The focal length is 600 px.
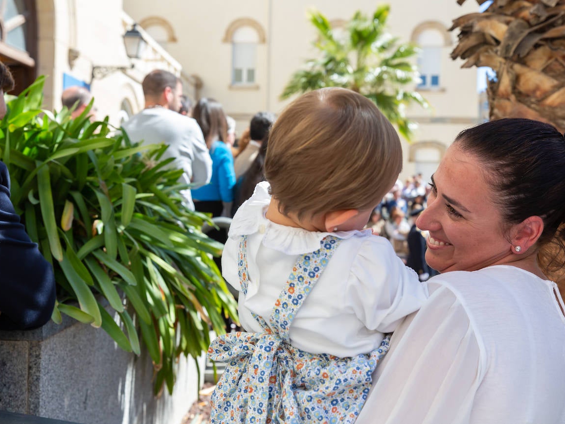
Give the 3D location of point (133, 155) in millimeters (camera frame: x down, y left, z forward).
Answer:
(-288, 768, 3101)

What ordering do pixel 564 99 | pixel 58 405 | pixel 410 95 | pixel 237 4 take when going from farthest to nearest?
pixel 237 4 > pixel 410 95 > pixel 564 99 > pixel 58 405

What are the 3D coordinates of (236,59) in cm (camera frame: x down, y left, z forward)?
(-640, 193, 2517)

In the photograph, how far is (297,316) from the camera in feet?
4.61

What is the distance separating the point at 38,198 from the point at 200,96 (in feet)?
73.7

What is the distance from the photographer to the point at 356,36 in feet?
61.6

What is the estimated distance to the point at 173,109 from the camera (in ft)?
15.0

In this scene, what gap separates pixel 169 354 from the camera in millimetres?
2747

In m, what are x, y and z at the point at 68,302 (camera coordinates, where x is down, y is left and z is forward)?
(0.34, 0.79, 2.24)

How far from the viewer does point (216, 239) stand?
4730 millimetres

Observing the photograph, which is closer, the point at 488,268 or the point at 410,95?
the point at 488,268

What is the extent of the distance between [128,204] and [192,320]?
769mm

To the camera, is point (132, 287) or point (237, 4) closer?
point (132, 287)

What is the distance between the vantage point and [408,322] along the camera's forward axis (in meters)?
1.37

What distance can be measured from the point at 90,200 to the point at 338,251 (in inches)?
59.7

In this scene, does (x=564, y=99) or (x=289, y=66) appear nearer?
(x=564, y=99)

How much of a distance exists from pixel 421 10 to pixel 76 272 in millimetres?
24836

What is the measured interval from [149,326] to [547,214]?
1.72 metres

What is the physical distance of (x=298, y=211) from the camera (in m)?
1.41

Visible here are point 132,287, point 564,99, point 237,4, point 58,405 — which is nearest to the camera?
point 58,405

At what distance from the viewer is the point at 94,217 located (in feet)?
8.51

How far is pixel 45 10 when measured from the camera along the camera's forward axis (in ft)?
31.9

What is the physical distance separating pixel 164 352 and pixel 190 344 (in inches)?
6.8
